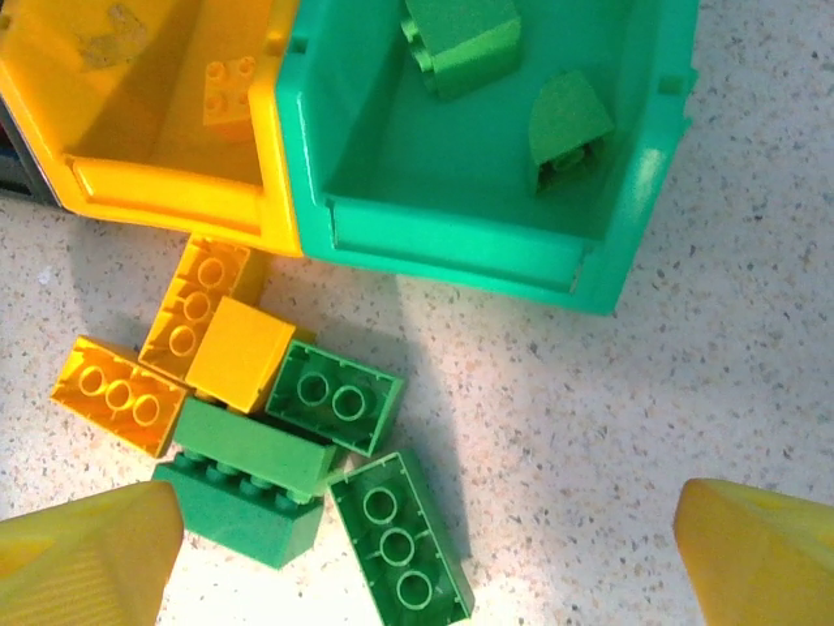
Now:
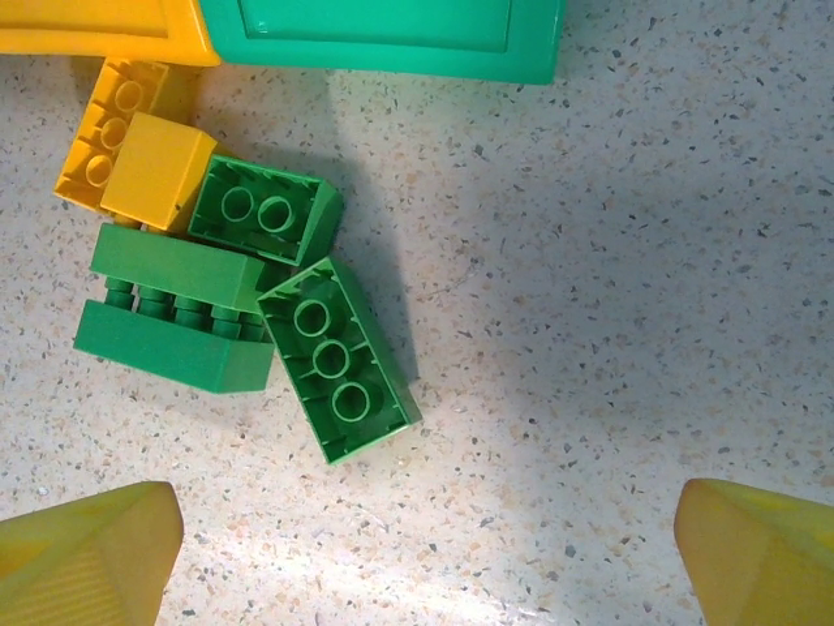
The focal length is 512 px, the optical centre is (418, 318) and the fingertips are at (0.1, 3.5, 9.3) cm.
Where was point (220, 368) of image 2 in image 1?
[283, 544]
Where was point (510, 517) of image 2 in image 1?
out of view
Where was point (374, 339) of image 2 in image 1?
[437, 529]
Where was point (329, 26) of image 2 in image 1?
[412, 249]
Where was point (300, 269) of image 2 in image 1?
[371, 459]
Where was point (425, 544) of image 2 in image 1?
out of view
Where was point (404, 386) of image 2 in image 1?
[458, 564]
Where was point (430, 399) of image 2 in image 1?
[481, 577]
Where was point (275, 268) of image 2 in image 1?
[345, 450]
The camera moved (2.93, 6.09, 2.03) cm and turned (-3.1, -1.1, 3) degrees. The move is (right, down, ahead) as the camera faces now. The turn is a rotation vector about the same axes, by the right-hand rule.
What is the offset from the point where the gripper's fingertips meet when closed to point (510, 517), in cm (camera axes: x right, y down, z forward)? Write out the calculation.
Match in image 1: out of view, so can't triangulate
Depth: about 17.5 cm
Right of the camera = (x - centre x) * depth / focal length = (510 - 418) * 17.5 / 512 = 3.1 cm
Down from the camera = (y - centre y) * depth / focal length = (517 - 318) * 17.5 / 512 = 6.8 cm
Offset = (right, down, depth) - fingertips = (3.1, 6.8, 17.5) - (0.1, 3.5, 9.3) = (3.0, 3.3, 8.2) cm
Is that point where the fingertips would close? no
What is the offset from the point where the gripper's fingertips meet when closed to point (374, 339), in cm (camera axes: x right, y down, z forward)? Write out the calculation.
Match in image 1: (437, 529)
Lens distortion: small
With the camera's turn undone = (437, 529) rotated by (3.1, 1.1, -3) degrees = (456, 496)
Shift in y = 496 - 339 = 157 px
Pixels from centre = 496 - 318 = 178 px
Depth = (focal length * move down - pixels from centre * move ahead) / shift = (512 * 6.09 - 178 * 2.03) / 157 = (3118.08 - 361.34) / 157 = 2756.74 / 157 = 17.6 cm
Right of the camera = (x - centre x) * depth / focal length = (374 - 418) * 17.6 / 512 = -1.5 cm
Down from the camera = (y - centre y) * depth / focal length = (339 - 318) * 17.6 / 512 = 0.7 cm
Offset = (right, down, depth) - fingertips = (-1.5, 0.7, 17.6) - (0.1, 3.5, 9.3) = (-1.6, -2.8, 8.3) cm
Is that point where the fingertips would close? no
